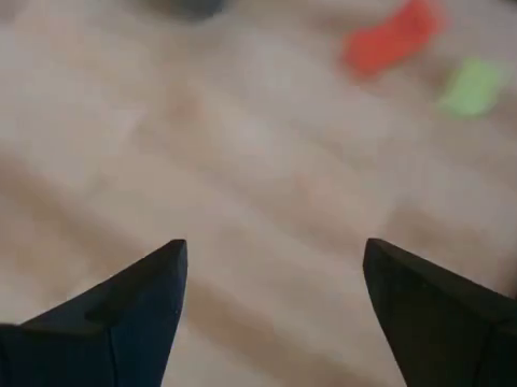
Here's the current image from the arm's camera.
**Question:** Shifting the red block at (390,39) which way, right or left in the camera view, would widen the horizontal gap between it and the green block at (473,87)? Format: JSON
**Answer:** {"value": "left"}

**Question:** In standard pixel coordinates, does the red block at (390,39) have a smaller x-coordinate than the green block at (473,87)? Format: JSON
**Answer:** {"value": "yes"}

